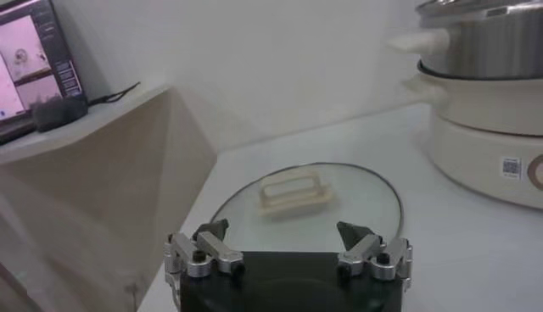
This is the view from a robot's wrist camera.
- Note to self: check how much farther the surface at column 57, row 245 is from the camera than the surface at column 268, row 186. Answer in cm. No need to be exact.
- 57 centimeters
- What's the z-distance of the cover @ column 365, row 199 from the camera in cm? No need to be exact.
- 39 centimeters
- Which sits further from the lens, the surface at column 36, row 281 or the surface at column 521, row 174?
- the surface at column 36, row 281
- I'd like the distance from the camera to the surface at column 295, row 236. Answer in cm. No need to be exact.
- 37 centimeters
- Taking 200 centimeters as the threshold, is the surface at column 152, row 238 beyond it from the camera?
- no
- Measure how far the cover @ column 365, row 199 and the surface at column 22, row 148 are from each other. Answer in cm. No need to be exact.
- 49 centimeters
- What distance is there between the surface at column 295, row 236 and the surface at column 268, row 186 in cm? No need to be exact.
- 8 centimeters
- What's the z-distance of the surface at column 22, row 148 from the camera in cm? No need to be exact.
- 39 centimeters
